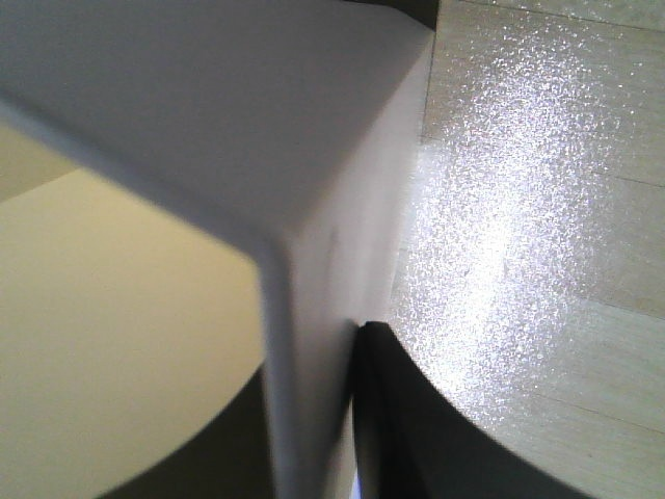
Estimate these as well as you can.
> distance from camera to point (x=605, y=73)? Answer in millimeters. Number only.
448
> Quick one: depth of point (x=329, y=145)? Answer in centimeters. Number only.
6.3
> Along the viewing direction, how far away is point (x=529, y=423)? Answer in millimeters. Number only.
633
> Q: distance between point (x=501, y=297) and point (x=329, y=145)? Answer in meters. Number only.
0.568
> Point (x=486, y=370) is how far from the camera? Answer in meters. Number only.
0.628
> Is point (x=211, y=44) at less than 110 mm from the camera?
yes
